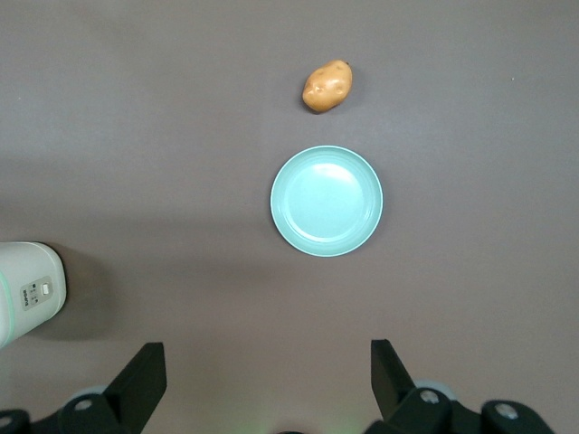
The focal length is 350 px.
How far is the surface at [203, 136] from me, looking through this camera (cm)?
It's 63.8 cm away.
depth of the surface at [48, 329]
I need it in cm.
Its depth is about 70.7 cm.
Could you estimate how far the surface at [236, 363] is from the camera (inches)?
About 27.4 in from the camera.
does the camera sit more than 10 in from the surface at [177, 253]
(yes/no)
yes
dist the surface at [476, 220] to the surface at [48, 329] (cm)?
About 86.9 cm apart.
